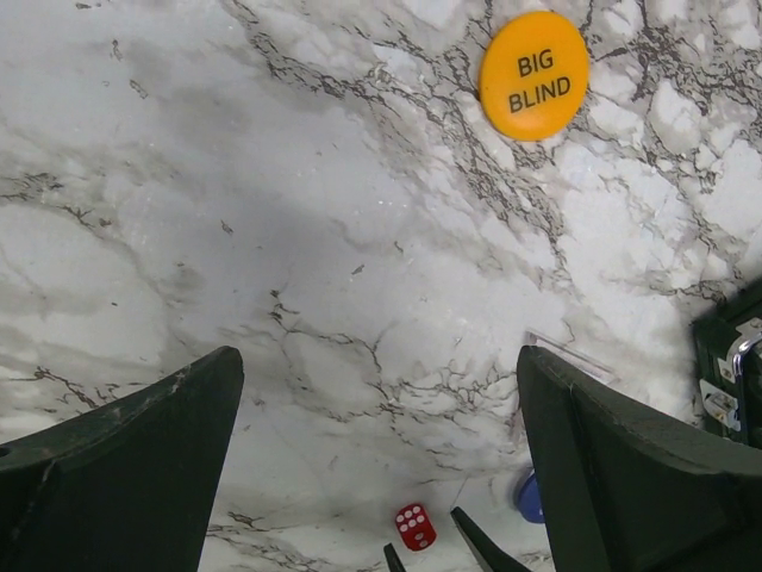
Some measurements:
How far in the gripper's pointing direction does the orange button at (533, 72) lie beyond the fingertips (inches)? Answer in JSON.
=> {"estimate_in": 4.6}
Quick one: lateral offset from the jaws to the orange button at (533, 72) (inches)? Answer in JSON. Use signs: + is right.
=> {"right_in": 2.3}
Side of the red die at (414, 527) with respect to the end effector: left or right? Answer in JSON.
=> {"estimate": "right"}
